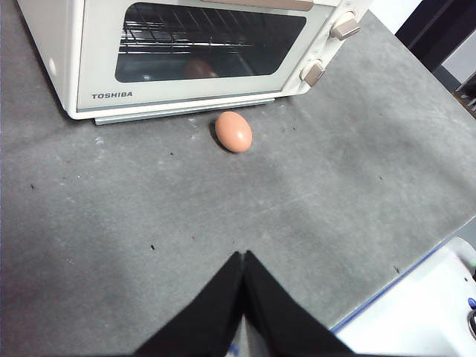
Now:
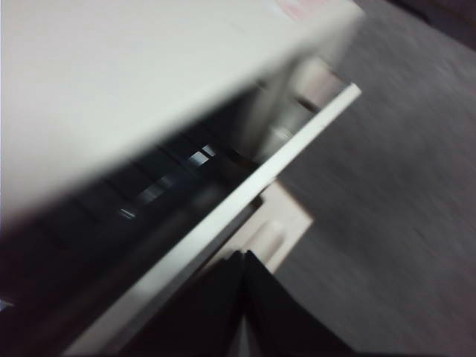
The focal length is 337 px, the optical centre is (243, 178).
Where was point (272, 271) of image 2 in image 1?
on the gripper
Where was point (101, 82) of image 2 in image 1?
out of view
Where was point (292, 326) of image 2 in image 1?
on the gripper
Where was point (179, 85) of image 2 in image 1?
out of view
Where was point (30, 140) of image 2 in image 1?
out of view
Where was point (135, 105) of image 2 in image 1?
out of view
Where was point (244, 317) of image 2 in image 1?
on the gripper
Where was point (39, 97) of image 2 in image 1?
out of view
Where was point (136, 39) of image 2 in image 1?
out of view
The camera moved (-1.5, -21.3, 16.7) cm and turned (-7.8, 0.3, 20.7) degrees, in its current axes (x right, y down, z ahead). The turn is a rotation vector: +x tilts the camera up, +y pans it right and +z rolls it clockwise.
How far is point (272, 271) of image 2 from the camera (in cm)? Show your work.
Same point in image 1: it moves with the camera, so can't triangulate
Estimated depth ≈ 16.0 cm
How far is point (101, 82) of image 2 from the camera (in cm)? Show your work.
Same point in image 1: out of view, so can't triangulate
Estimated depth ≈ 12.3 cm
